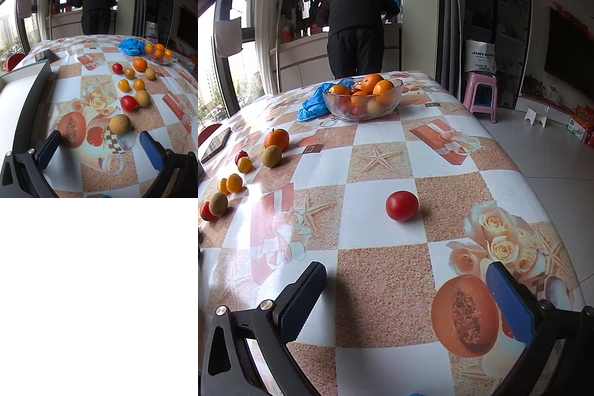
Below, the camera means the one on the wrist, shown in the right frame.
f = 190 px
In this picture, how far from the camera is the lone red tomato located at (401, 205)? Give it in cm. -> Depth: 12.6 centimeters.
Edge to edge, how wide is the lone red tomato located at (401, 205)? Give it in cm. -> About 2.2 centimeters.
